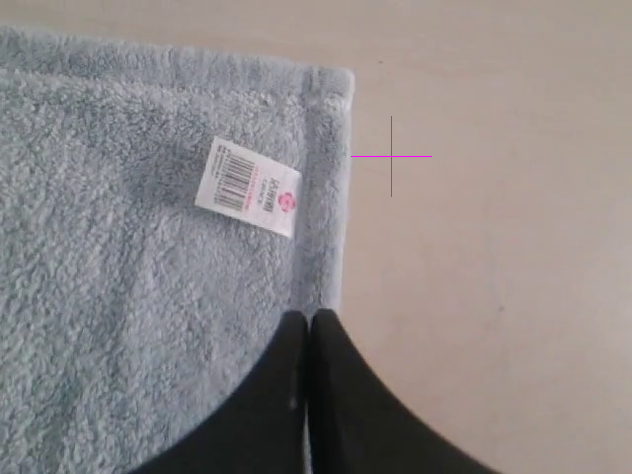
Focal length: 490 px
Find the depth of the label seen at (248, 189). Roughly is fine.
21 cm.
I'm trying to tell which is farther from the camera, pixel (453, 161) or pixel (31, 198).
Pixel (453, 161).
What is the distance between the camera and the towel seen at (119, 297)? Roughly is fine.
19 cm.
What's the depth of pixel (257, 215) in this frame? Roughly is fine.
21 cm.
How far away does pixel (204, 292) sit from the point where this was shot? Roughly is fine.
20 cm.
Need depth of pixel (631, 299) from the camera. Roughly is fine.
26 cm.
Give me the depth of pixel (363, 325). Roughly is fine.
22 cm.
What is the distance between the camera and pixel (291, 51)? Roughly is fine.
23 cm.
